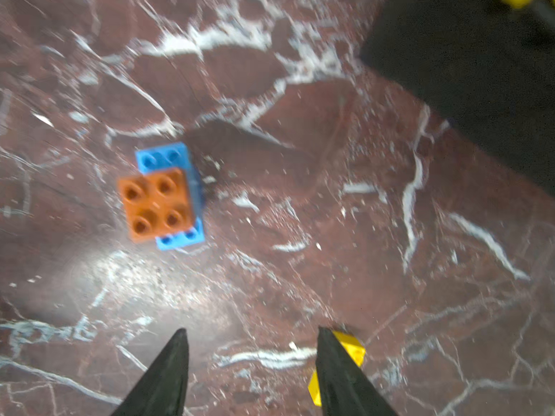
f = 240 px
need width of the orange brick
Answer in cm.
Answer: Somewhere near 3.3 cm.
Quick one: depth of the orange brick? Answer in cm.
Answer: It's about 12.4 cm away.
